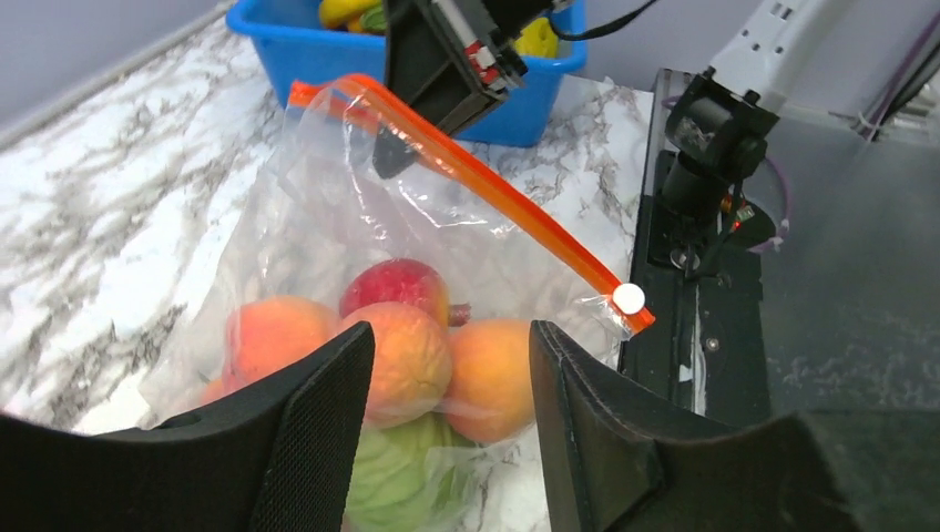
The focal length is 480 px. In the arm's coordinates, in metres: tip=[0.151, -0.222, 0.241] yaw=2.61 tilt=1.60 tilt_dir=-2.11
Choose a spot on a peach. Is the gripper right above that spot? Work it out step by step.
Peach: pixel (416, 396)
Spot straight below the gripper: (446, 525)
Gap right in the picture: about -0.015 m
Gap up in the picture: about 0.017 m
Picture right, in the arm's axes = (cos(yaw), sin(yaw)) = (cos(2.61), sin(2.61)) = (-0.862, 0.507)
Picture up, in the arm's axes = (-sin(yaw), cos(yaw)) = (-0.507, -0.862)
Move = gap right * picture right + gap up * picture up = -0.015 * (-0.862, 0.507) + 0.017 * (-0.507, -0.862) = (0.004, -0.022) m
Goal = tip + move = (0.151, -0.222) + (0.004, -0.022) = (0.155, -0.244) m
Distance to move = sqrt(0.004^2 + (-0.022)^2) = 0.022 m
Lined up (within 0.02 m)? 0.022 >= 0.02, so no
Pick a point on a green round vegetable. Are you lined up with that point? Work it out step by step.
Green round vegetable: pixel (409, 484)
Spot straight below the gripper: (446, 525)
Gap right in the picture: about -0.018 m
Gap up in the picture: about -0.009 m (measured parallel to the ground, though from here the point appears above the landing spot)
Picture right, in the arm's axes = (cos(yaw), sin(yaw)) = (cos(2.61), sin(2.61)) = (-0.862, 0.507)
Picture up, in the arm's axes = (-sin(yaw), cos(yaw)) = (-0.507, -0.862)
Move = gap right * picture right + gap up * picture up = -0.018 * (-0.862, 0.507) + (-0.009) * (-0.507, -0.862) = (0.020, -0.001) m
Goal = tip + move = (0.151, -0.222) + (0.020, -0.001) = (0.171, -0.223) m
Distance to move = sqrt(0.020^2 + (-0.001)^2) = 0.02002 m
Lined up (within 0.02 m)? 0.02002 >= 0.02, so no
